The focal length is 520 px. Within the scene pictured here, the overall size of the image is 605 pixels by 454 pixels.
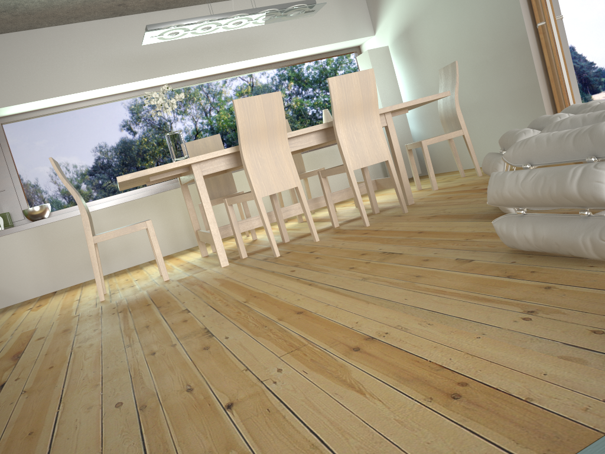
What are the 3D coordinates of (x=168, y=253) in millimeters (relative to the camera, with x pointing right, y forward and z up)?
(-1386, 5402, -433)

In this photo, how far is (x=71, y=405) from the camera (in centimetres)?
161

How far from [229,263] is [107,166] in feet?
8.74

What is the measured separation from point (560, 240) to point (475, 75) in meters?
3.83

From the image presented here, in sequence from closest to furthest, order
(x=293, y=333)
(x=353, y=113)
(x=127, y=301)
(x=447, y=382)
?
(x=447, y=382), (x=293, y=333), (x=127, y=301), (x=353, y=113)

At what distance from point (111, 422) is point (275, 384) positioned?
45 centimetres

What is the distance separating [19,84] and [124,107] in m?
1.05

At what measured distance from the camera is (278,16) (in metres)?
4.27

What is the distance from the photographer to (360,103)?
3.55 metres

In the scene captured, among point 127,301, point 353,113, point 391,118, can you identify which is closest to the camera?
point 127,301

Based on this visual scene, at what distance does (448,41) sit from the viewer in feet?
17.2

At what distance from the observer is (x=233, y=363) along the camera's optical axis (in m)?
1.58

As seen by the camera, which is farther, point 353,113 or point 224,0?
point 224,0

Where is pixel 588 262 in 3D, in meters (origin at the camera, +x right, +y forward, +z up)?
(0.87, 1.59, -0.15)

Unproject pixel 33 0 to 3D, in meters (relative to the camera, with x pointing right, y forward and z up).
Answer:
(-2.25, 4.39, 1.77)

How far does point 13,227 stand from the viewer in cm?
489

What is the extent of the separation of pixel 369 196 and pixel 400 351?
280 cm

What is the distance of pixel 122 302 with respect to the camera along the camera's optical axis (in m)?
3.25

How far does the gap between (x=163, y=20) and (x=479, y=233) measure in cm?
432

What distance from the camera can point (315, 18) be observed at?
6.08 metres

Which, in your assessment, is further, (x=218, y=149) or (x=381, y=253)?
(x=218, y=149)

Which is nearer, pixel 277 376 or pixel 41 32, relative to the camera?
pixel 277 376

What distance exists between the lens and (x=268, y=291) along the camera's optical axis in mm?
2410
